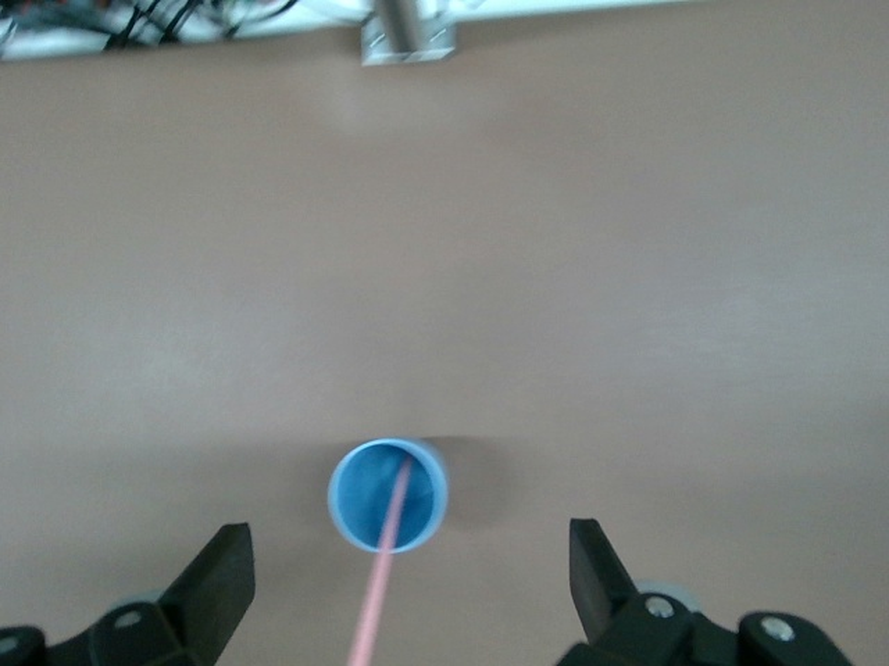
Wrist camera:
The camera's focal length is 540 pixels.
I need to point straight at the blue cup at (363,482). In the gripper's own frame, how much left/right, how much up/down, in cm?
Left 5.7 cm, down 9.4 cm

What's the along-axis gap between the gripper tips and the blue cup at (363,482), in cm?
27.1 cm

